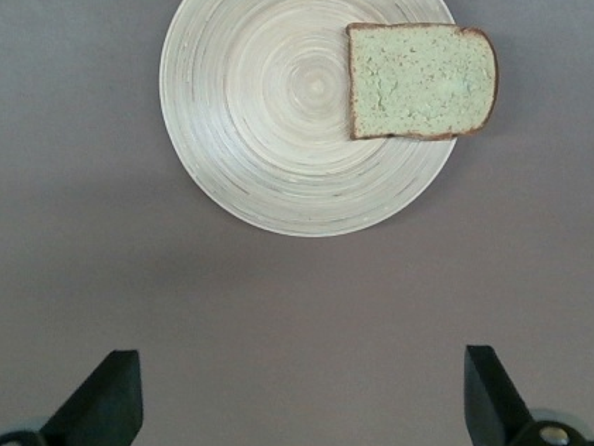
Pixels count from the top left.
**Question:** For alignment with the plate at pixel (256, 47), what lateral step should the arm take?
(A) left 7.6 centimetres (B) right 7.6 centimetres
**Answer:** (A)

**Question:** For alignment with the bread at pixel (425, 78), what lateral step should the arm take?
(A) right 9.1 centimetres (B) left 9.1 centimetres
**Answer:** (A)

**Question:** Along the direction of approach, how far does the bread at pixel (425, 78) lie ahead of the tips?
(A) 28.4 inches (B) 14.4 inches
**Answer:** (B)

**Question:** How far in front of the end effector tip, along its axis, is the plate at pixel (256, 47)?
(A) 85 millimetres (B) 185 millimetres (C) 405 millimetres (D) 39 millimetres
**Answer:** (C)

